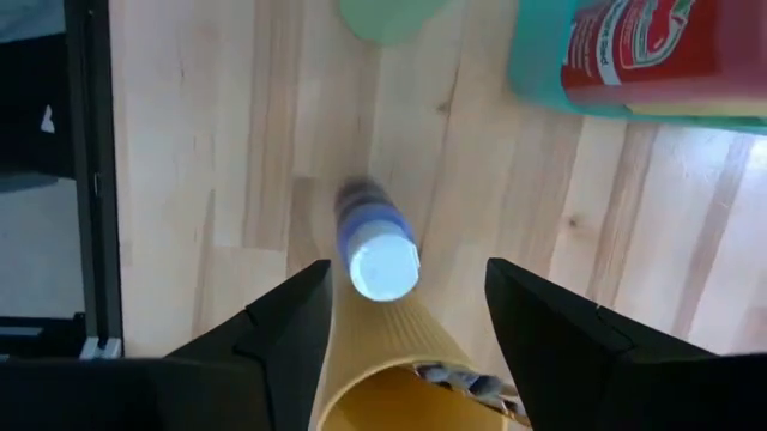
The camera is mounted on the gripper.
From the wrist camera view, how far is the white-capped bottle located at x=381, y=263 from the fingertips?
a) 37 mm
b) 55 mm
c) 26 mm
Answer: a)
